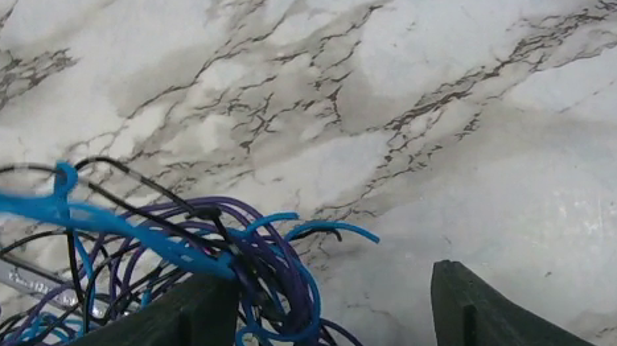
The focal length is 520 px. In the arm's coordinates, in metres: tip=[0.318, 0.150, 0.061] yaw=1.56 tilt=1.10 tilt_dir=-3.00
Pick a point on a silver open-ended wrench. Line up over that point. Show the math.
Silver open-ended wrench: pixel (13, 271)
Where the gripper would land: (376, 285)
Gap right in the picture ≈ -0.170 m
Gap up in the picture ≈ 0.011 m
Picture right, in the arm's axes = (cos(yaw), sin(yaw)) = (cos(1.56), sin(1.56)) = (0.011, 1.000)
Picture up, in the arm's axes = (-sin(yaw), cos(yaw)) = (-1.000, 0.011)
Move = gap right × picture right + gap up × picture up = -0.170 × (0.011, 1.000) + 0.011 × (-1.000, 0.011) = (-0.013, -0.170) m
Target = tip + move = (0.318, 0.150) + (-0.013, -0.170) = (0.305, -0.020) m
Distance to move = √((-0.013)² + (-0.170)²) = 0.170 m
Lined up already (within 0.02 m)? 0.170 ≥ 0.02, so no
